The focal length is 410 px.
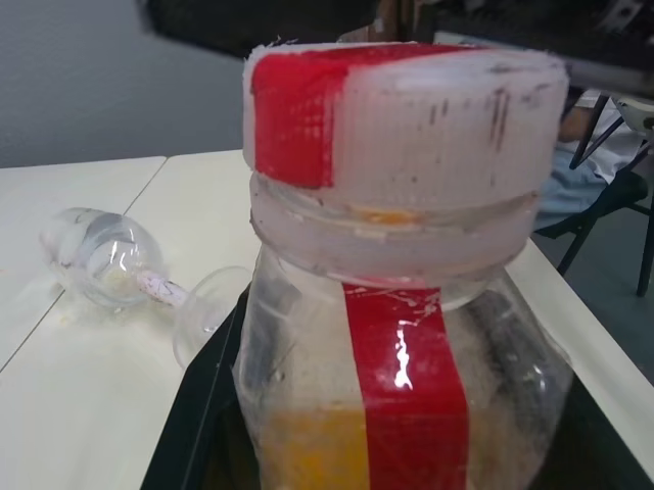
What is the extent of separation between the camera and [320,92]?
61 millimetres

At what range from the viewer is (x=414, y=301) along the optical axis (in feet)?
0.198

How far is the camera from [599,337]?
26.6cm

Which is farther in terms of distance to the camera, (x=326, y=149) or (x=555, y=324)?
(x=555, y=324)

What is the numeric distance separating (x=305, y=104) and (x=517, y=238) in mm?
39

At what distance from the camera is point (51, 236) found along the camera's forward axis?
0.289m

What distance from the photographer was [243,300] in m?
0.074

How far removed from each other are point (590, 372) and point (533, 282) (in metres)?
0.083

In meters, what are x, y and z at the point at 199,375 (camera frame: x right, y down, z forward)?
(-0.021, 0.021, 0.066)

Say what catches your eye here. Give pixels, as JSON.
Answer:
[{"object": "wine glass", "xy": [103, 256]}]

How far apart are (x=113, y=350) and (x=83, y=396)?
1.37 inches

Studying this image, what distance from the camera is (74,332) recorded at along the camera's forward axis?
29.0 cm

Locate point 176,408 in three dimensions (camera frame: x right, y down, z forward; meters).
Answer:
(-0.023, 0.025, 0.062)

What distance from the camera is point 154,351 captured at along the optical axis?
0.269 meters

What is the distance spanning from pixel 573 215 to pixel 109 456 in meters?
1.090

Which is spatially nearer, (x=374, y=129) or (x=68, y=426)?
(x=374, y=129)

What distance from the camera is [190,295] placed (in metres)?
0.269

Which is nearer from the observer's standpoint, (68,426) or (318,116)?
(318,116)
